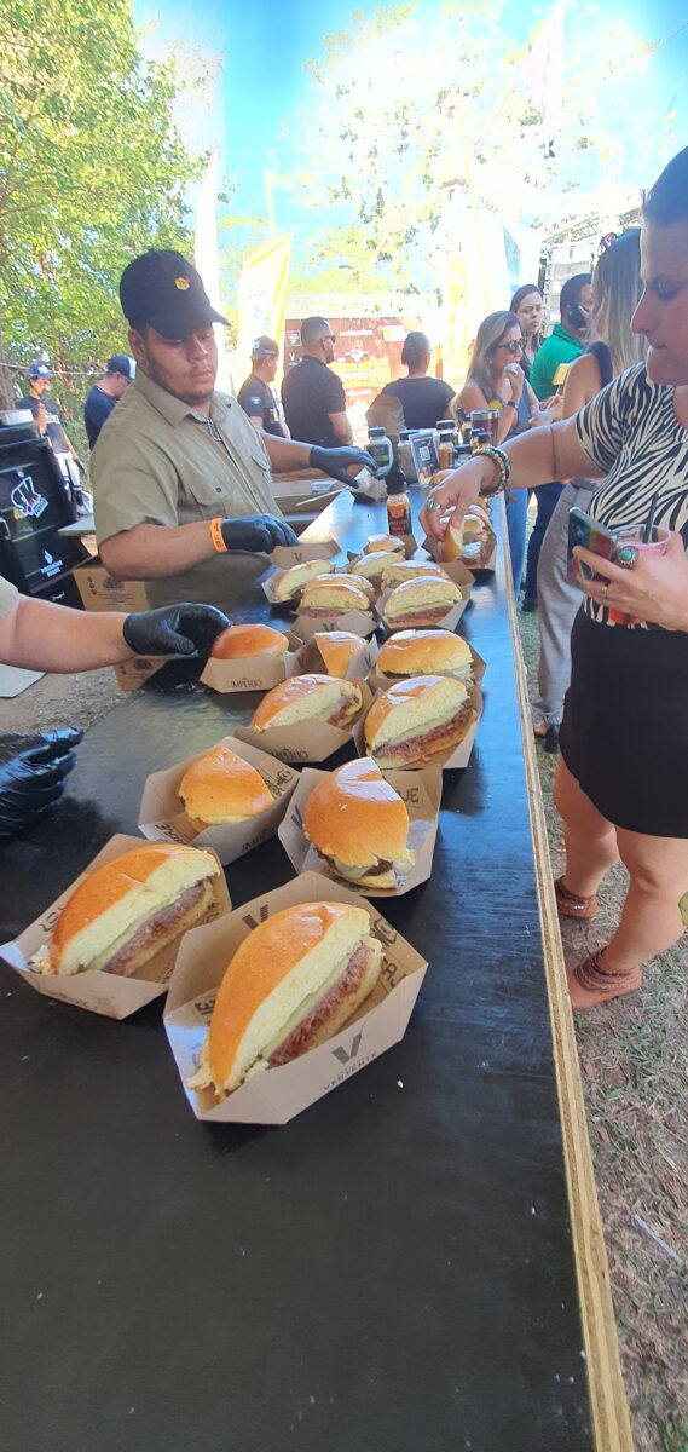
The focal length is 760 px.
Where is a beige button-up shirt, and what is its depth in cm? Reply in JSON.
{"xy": [181, 482], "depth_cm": 162.8}
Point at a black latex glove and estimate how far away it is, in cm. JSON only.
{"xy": [174, 629], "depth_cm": 127.9}
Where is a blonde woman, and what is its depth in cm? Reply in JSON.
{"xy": [512, 404], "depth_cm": 271.2}
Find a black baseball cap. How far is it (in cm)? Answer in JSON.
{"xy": [166, 295], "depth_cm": 156.6}
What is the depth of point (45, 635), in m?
1.158
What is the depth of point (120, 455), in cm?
152.3
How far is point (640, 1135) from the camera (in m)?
1.167
